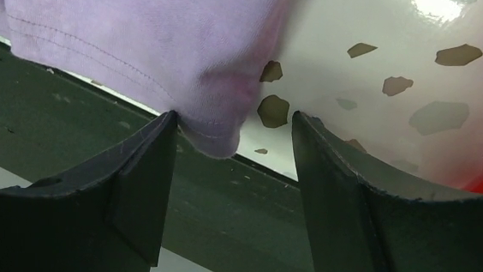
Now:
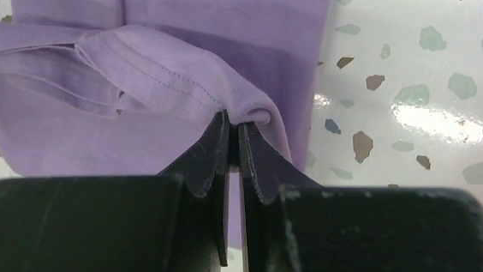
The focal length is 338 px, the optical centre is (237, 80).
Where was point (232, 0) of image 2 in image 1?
out of view
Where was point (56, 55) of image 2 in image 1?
out of view
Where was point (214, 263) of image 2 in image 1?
on the gripper
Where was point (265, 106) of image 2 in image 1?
moved
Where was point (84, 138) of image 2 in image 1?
out of view
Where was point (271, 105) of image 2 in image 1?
moved
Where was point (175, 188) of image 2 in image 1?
on the gripper
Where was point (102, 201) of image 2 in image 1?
on the gripper
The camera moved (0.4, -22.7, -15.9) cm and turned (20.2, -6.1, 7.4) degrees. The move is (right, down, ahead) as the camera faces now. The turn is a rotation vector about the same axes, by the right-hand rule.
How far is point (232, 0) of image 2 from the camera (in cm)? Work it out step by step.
In image 1: out of view, so can't triangulate
Estimated depth ~ 20.3 cm
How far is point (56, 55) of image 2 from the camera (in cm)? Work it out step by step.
In image 1: out of view, so can't triangulate
Estimated depth ~ 19.4 cm
